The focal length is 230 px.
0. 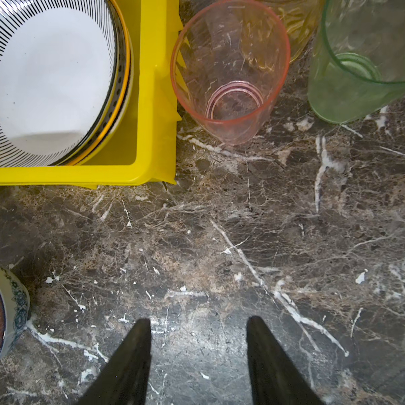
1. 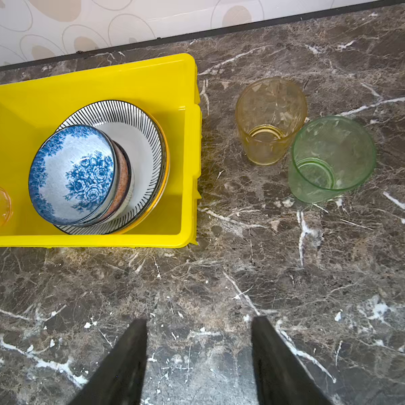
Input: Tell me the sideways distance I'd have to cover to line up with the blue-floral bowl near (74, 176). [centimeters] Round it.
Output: 17 cm left
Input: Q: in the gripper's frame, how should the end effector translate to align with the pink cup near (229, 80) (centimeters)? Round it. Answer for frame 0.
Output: 4 cm right / 9 cm up
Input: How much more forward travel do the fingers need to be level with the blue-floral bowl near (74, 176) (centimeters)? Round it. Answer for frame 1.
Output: approximately 24 cm
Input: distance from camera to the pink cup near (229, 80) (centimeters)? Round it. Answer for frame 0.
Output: approximately 24 cm
